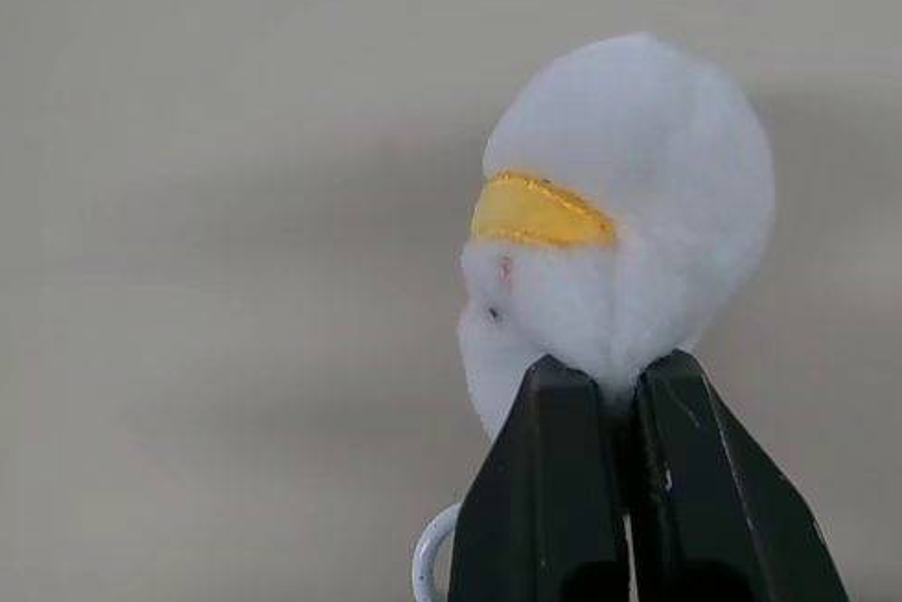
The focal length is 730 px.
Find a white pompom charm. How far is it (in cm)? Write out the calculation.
Position in the image: (624, 203)
Opposite edges: (461, 266), (773, 164)
Apparent size = √((773 − 461)² + (266 − 164)²) = 328 px
Physical size ≈ 4.3 cm
Distance = focal length × physical size ÷ apparent size = 730 × 4.3 ÷ 328 = 9.6 cm
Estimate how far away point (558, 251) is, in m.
0.087
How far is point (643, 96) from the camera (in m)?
0.088
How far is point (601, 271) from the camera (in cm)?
8.5
